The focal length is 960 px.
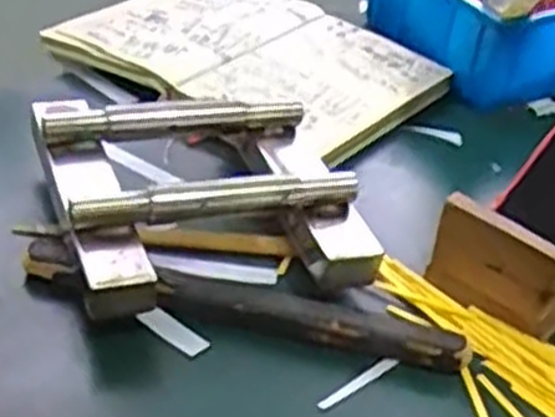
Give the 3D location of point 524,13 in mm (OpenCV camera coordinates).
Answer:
(188, -148, 746)

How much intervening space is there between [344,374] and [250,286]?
83 mm

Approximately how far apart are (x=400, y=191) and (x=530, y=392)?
0.21 metres

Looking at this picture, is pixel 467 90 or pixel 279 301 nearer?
pixel 279 301

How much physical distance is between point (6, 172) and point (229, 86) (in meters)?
0.19

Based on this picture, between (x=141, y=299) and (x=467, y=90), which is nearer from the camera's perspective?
(x=141, y=299)

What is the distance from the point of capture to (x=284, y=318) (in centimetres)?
54.5

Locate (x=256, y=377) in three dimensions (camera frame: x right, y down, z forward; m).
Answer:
(-0.011, 0.094, 0.525)

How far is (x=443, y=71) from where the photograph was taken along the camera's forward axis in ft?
2.66

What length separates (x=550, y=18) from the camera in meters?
0.78

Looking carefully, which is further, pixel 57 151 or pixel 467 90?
pixel 467 90

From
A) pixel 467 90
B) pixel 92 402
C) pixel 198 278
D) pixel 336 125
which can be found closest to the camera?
pixel 92 402

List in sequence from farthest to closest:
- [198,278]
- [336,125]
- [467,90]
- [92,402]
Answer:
[467,90] > [336,125] > [198,278] > [92,402]

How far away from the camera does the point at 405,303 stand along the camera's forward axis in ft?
1.92

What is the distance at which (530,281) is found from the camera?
0.56 meters

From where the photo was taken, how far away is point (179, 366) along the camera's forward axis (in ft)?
1.74

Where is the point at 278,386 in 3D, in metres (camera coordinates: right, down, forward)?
(0.000, 0.098, 0.522)

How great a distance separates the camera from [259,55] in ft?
2.61

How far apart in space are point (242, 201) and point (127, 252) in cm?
7.6

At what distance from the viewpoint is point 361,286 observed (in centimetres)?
58.3

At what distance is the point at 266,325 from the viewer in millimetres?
542

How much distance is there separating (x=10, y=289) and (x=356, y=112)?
0.31 metres

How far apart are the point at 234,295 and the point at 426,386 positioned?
0.399 feet
